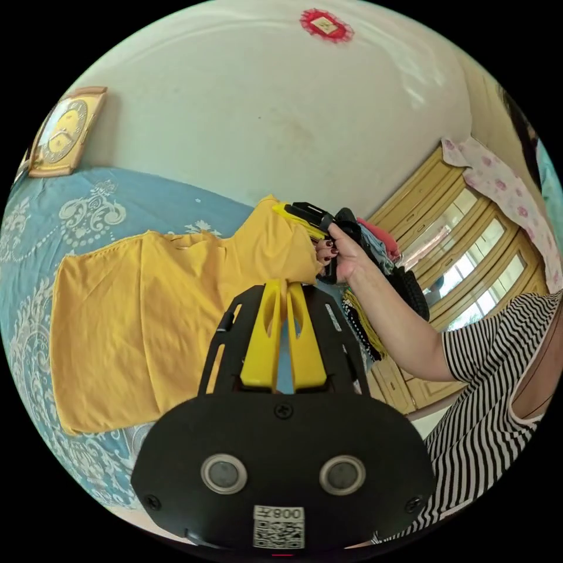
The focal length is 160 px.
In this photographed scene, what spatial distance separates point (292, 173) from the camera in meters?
1.078

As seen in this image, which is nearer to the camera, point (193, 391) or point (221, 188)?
point (193, 391)

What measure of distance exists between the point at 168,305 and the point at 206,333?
0.138m

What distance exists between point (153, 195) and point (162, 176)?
0.869 feet

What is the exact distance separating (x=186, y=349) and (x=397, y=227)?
2.275 metres

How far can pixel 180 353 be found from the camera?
34.7cm

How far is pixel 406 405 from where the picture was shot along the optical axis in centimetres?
141.8

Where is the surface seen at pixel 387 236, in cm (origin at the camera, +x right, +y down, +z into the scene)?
(99.2, -48.2, 133.3)

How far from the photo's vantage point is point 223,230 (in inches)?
30.54

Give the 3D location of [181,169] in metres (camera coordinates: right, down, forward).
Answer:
(-0.604, -0.697, 0.720)

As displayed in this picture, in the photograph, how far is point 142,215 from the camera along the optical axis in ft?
1.582

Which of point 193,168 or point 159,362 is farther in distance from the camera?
point 193,168

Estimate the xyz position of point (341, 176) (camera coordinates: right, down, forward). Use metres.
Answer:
(0.525, -1.002, 1.243)

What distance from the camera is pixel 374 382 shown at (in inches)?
70.61

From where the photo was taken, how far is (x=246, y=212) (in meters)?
1.045

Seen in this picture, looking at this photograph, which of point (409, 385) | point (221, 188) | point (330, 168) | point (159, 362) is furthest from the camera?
point (409, 385)

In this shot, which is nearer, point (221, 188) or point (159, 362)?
point (159, 362)

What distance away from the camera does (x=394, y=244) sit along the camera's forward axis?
1.316 meters

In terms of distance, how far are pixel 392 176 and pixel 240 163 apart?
1726 millimetres

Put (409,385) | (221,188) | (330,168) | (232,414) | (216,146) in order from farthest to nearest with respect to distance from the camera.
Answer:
1. (409,385)
2. (330,168)
3. (221,188)
4. (216,146)
5. (232,414)

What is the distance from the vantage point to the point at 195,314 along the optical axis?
439 millimetres

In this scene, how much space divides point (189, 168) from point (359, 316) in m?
1.415

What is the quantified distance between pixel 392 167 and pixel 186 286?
219.2 centimetres
